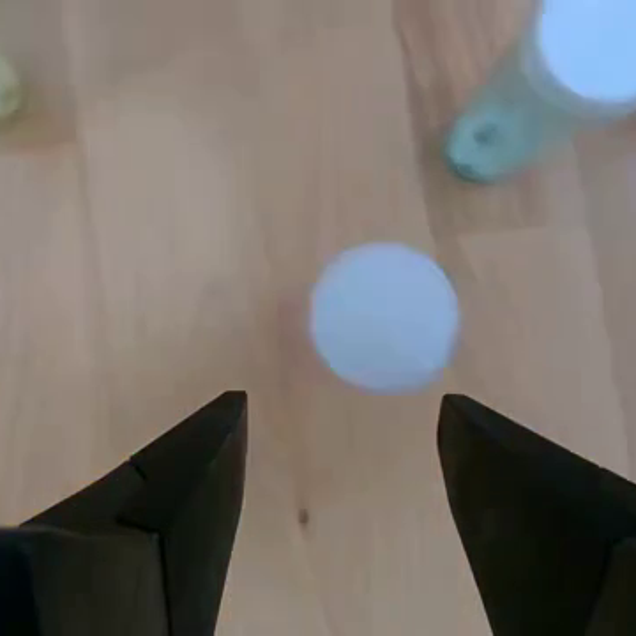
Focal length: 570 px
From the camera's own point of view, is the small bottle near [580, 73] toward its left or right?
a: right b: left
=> a
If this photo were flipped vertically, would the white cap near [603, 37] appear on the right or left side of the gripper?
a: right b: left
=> a
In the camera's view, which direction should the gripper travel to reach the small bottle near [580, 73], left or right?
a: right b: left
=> a
